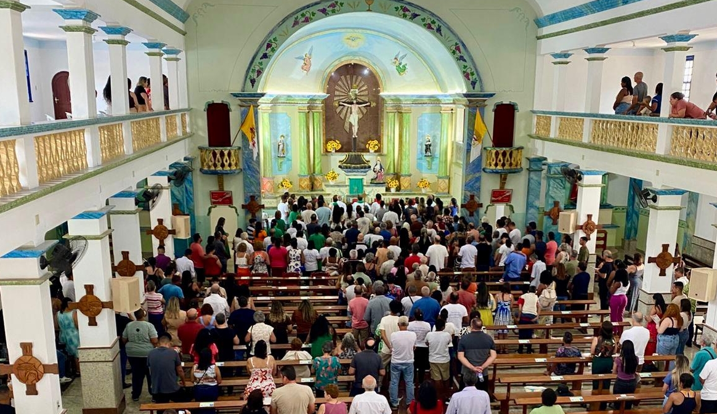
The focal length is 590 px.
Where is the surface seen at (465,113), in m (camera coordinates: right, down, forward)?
(3.39, -2.96, 18.57)

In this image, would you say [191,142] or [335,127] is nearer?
[191,142]

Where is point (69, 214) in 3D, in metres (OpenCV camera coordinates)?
(-3.75, 0.09, 7.60)

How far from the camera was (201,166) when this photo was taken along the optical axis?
17.6m

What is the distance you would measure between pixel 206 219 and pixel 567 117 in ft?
35.6

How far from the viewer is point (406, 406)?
30.5ft

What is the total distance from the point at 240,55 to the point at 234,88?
0.97 m

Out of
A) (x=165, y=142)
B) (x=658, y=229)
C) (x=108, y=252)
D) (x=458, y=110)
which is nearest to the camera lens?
(x=108, y=252)

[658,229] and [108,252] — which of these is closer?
[108,252]

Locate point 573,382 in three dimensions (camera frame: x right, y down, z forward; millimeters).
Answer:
(3345, 2733, 9111)

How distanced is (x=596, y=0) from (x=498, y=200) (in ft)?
21.9

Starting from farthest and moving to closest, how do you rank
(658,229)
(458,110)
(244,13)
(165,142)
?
(458,110)
(244,13)
(165,142)
(658,229)

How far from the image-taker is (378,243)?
13151 mm

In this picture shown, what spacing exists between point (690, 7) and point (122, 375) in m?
11.8

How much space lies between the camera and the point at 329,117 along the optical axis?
26.1 metres

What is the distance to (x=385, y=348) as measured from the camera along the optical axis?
9030 mm

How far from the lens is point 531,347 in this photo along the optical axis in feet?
35.8

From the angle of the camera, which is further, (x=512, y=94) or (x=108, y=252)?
(x=512, y=94)

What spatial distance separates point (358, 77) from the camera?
83.8ft

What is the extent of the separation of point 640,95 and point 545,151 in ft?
15.9

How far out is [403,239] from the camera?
46.9 feet

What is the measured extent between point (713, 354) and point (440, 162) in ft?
54.0

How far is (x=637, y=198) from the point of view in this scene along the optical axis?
1958 centimetres
